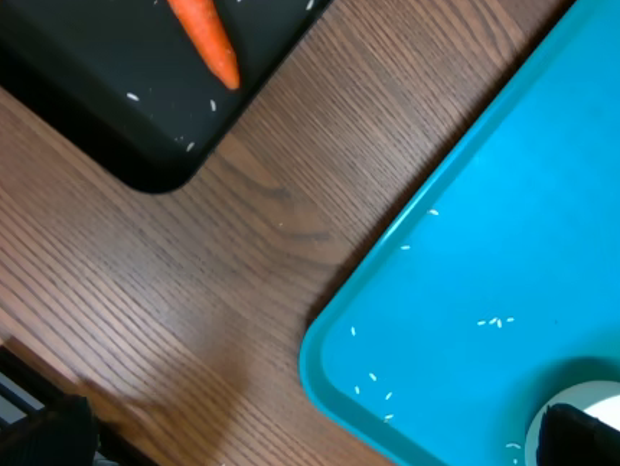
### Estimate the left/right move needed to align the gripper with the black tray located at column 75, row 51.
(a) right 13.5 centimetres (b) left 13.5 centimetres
b

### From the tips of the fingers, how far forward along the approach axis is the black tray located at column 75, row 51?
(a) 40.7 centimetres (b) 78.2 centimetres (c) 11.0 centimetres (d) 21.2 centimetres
d

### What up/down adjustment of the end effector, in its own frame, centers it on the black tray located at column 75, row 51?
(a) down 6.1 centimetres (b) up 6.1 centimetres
b

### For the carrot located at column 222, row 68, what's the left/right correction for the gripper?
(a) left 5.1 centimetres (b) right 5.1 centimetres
a

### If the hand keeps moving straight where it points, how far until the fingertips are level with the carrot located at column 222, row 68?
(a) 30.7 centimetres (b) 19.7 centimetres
b

